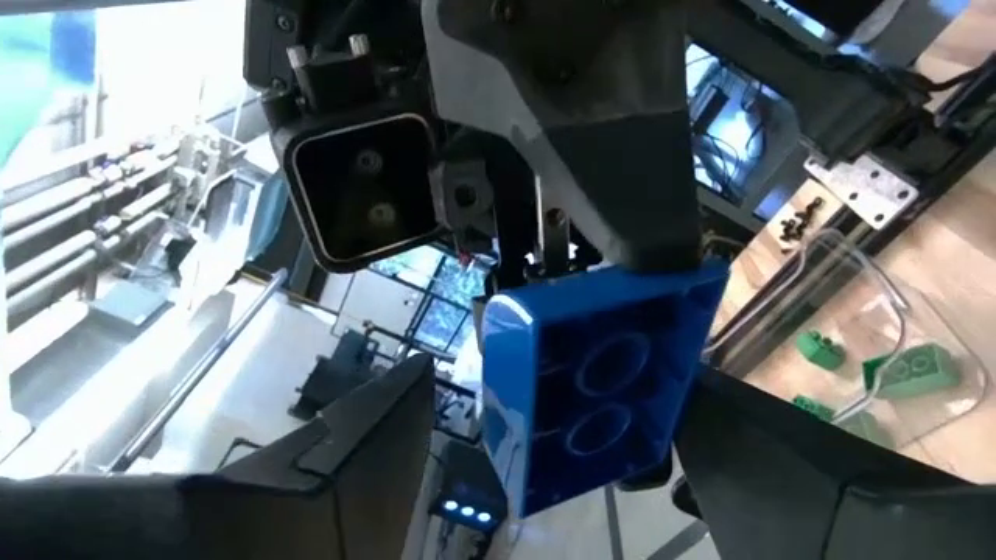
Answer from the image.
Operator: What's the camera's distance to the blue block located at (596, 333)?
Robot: The blue block located at (596, 333) sits about 3.0 in away.
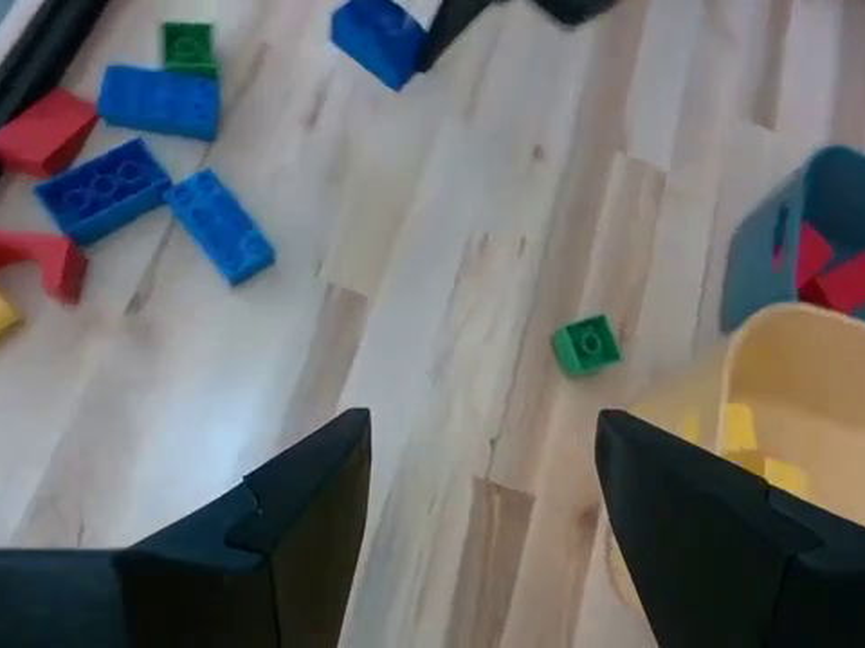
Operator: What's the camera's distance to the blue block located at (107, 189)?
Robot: The blue block located at (107, 189) sits about 12.9 in away.
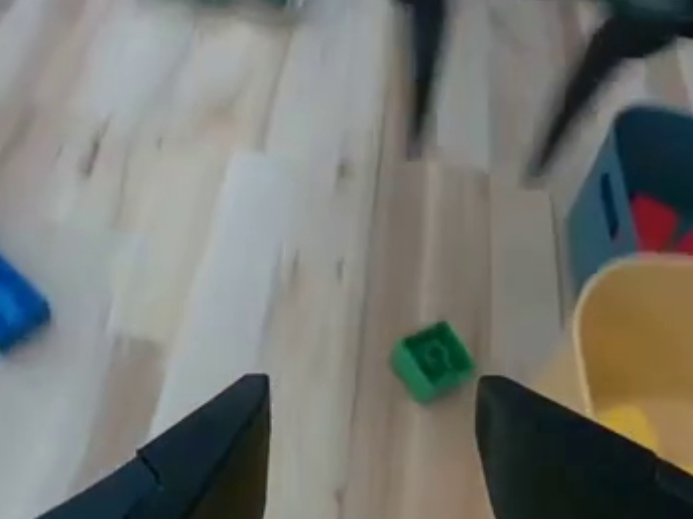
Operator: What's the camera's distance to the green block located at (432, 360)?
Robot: The green block located at (432, 360) sits about 13.5 in away.
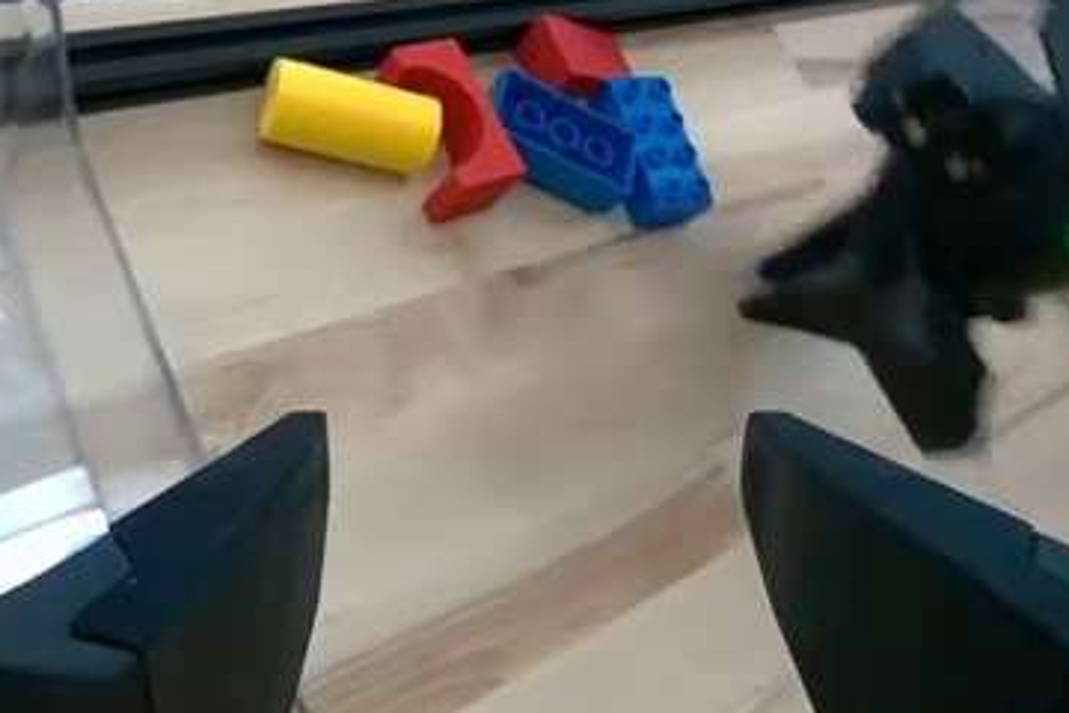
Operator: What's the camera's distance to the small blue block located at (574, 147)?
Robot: The small blue block located at (574, 147) sits about 15.1 in away.
